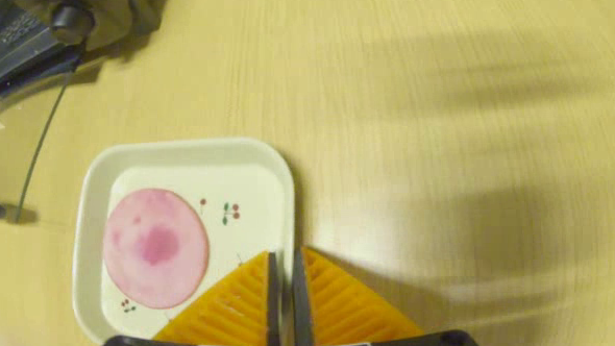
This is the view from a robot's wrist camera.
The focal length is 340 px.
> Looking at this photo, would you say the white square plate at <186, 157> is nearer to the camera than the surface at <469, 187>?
No
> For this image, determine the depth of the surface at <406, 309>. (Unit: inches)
5.1 in
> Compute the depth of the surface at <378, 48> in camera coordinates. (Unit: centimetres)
16.3 cm
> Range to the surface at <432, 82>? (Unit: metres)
0.150 m
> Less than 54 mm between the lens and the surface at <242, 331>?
No
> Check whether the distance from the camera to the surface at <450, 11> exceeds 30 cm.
No
